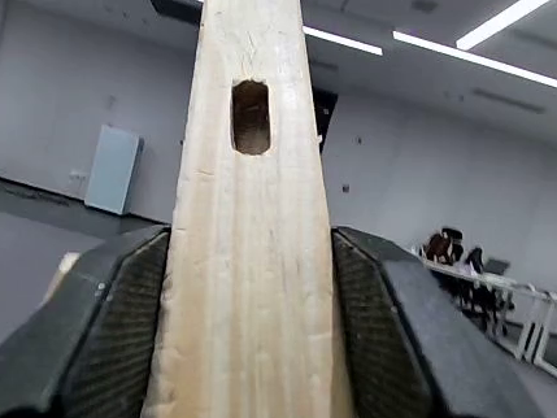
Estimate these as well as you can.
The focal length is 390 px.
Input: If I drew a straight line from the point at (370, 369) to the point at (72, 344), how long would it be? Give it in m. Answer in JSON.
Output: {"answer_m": 0.049}
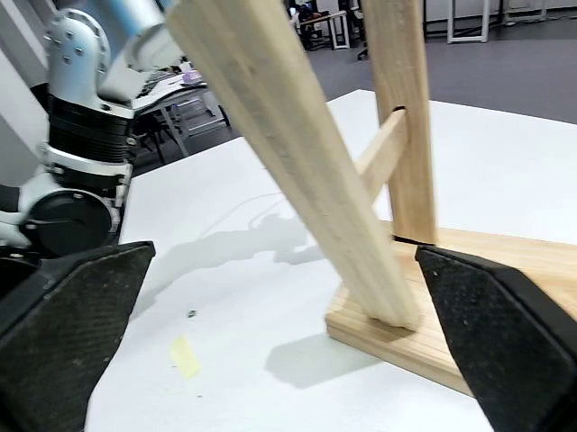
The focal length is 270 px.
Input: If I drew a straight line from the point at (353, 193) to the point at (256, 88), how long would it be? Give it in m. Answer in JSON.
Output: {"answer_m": 0.062}
